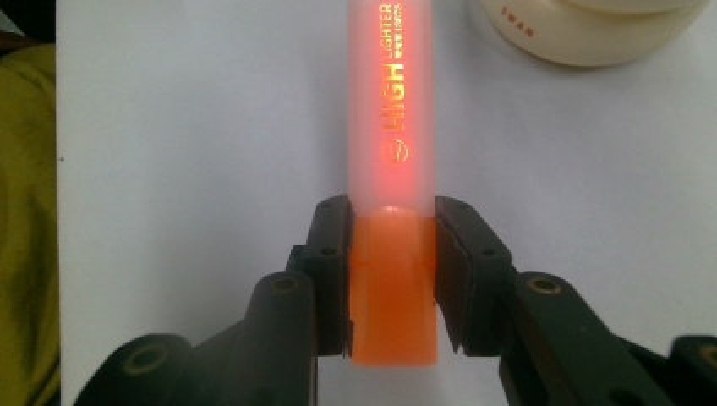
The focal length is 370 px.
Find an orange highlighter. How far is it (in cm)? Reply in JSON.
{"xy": [391, 266], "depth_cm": 8.1}
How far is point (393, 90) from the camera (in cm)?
8.6
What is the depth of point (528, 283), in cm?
6.6
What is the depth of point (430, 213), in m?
0.09
